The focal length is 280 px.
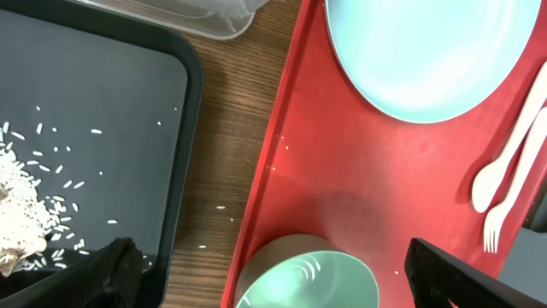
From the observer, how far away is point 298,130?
0.716ft

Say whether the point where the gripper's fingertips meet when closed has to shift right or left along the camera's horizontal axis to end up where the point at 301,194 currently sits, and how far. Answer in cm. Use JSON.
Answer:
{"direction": "right", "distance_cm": 2.3}

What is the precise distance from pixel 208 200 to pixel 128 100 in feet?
0.298

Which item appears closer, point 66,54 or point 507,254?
point 66,54

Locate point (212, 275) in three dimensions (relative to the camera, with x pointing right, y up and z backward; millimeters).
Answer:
(-52, -102, -233)

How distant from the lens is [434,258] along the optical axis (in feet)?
0.258

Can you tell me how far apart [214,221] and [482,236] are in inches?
11.35

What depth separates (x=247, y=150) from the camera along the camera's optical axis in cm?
21.2

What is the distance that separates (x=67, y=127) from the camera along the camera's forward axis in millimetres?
178

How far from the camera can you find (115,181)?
7.61 inches

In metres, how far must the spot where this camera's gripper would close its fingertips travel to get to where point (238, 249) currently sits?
0.147

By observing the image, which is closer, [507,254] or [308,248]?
[308,248]

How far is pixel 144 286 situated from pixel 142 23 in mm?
188

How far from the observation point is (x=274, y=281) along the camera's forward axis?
0.248 m

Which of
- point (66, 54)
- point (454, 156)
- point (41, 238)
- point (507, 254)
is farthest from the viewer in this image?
point (507, 254)

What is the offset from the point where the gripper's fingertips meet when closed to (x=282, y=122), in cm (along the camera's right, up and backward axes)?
(0.7, 5.8, -11.8)

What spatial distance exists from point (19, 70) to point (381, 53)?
0.244m

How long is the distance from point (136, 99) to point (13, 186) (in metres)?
0.097

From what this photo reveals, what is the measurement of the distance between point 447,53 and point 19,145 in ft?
1.054

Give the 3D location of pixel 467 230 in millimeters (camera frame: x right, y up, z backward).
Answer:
(205, -80, -292)

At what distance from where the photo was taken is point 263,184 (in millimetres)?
222

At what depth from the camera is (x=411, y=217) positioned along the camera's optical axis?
27.0 centimetres

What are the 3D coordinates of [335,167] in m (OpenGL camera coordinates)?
(0.052, -0.010, -0.235)

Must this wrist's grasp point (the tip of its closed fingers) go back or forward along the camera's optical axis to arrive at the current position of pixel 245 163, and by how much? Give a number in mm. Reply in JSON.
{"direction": "forward", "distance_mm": 120}

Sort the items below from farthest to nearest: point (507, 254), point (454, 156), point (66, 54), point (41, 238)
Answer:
1. point (507, 254)
2. point (454, 156)
3. point (41, 238)
4. point (66, 54)

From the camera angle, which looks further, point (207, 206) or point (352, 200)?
point (352, 200)

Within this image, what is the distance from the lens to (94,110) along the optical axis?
0.179 metres
